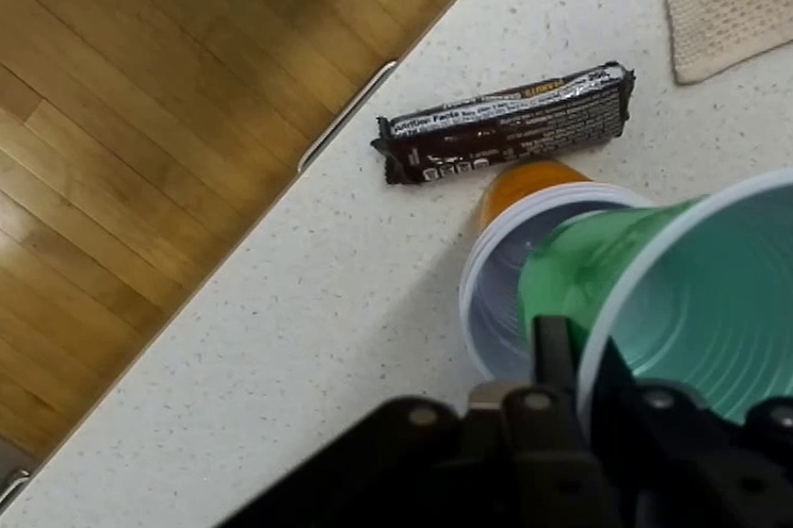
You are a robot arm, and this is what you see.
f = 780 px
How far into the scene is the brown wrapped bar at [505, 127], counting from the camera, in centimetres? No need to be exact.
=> 37 centimetres
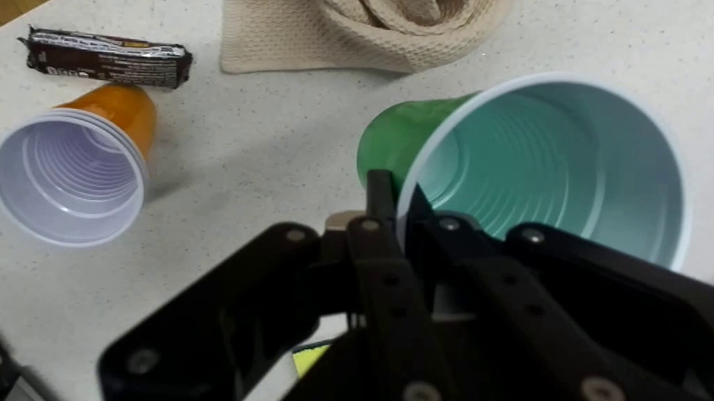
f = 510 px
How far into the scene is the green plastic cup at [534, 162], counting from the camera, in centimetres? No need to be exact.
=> 22 centimetres
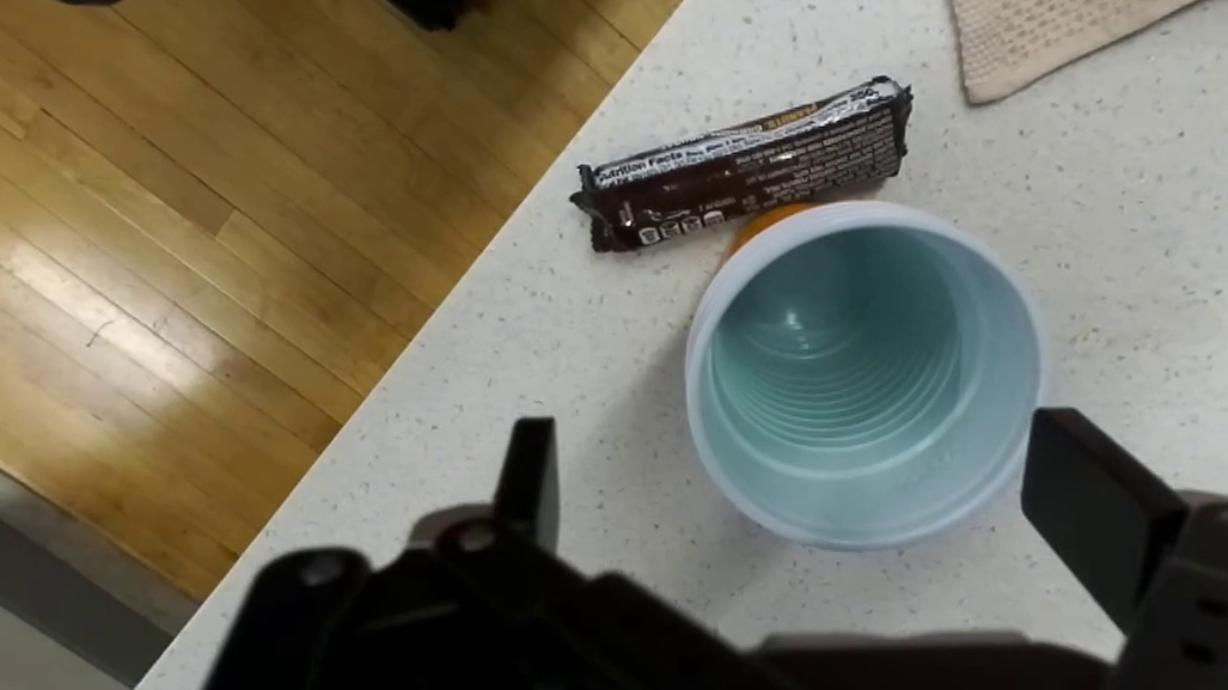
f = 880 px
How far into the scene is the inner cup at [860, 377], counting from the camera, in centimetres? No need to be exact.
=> 32 centimetres
